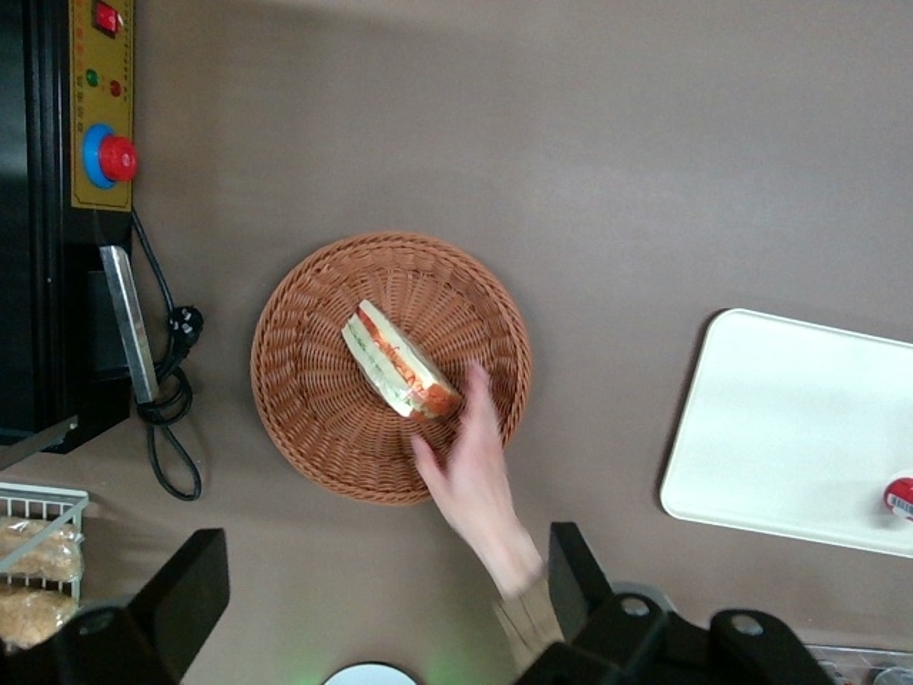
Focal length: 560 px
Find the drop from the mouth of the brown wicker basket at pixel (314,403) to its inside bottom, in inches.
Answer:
1.8
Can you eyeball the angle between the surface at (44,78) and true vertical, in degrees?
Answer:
63
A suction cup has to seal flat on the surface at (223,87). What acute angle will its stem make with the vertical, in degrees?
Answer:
0
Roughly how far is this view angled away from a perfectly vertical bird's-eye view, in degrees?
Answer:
11
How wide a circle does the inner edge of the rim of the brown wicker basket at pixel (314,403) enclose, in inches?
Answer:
10.7
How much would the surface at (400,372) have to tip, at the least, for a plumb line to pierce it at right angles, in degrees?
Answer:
48
